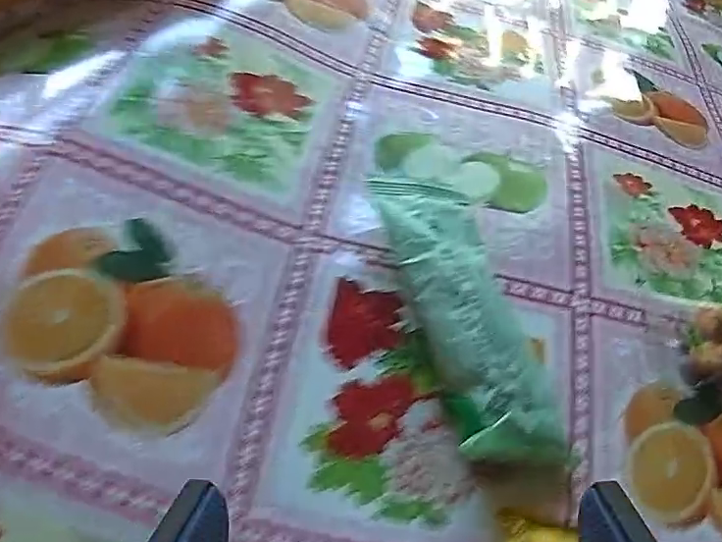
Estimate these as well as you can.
More than 1 cm wide: is that true of the long green snack packet? -> yep
Depth reading at the long green snack packet, in cm? -> 20.2 cm
